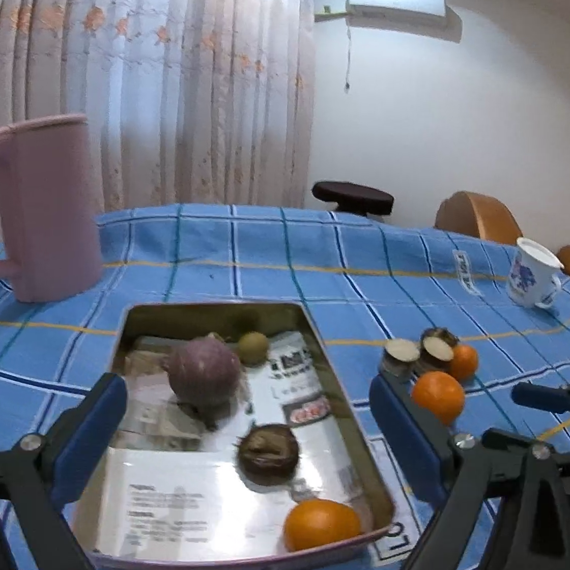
The true width of the purple round fruit seen at 205,372 is 4.9 cm.
Along the camera's viewing axis, the pink metal tin seen at 322,344 is 21.6 cm out.
The small green-brown fruit seen at 253,347 has a depth from the camera of 25.1 cm.
Checking the dark brown fruit seen at 268,453 against the pink pitcher seen at 34,211, the farther from the camera turns out to be the pink pitcher.
The estimated distance from the purple round fruit seen at 205,372 to the orange seen at 322,524 is 11.6 cm.
